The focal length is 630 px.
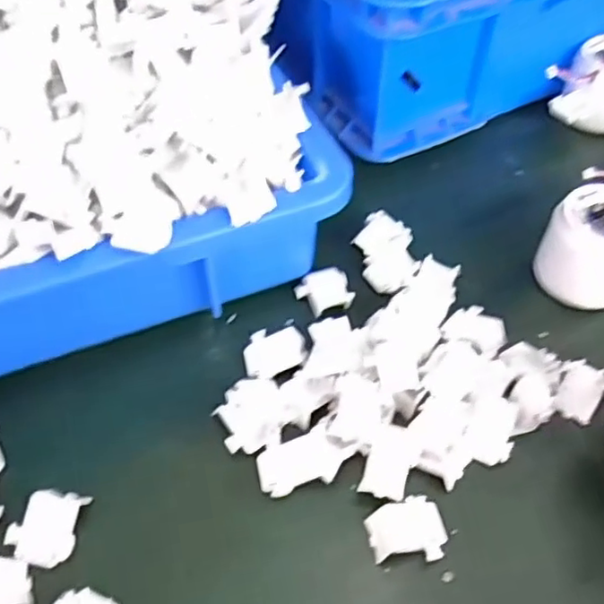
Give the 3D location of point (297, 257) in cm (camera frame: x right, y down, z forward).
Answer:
(-0.3, -2.6, 37.5)

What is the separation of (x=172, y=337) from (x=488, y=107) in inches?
11.30

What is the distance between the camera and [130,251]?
294 millimetres

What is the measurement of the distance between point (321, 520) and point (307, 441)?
0.128 feet

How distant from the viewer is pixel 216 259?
0.32 meters

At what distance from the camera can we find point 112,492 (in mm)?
308

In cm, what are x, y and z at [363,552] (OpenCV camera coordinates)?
(2.9, 11.7, 28.8)

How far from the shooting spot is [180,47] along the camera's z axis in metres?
0.34

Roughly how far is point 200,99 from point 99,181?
7.4cm

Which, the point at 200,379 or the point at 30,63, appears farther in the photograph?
the point at 200,379

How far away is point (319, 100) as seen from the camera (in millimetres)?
482

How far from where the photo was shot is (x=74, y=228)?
0.29 metres

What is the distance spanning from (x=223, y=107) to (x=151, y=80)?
0.04 meters

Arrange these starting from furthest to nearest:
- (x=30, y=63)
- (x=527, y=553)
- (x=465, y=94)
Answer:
(x=465, y=94)
(x=527, y=553)
(x=30, y=63)

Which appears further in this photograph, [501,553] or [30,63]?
[501,553]

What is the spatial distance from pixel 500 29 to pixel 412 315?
21.6cm

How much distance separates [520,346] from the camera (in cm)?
34.7

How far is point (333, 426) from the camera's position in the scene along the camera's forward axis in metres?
0.32

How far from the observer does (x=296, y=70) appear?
19.31 inches

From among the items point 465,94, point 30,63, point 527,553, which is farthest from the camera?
point 465,94

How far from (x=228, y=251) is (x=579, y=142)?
0.32 metres

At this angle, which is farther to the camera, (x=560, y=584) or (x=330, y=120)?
(x=330, y=120)

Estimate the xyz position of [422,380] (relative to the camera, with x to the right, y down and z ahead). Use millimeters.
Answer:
(64, 41, 328)
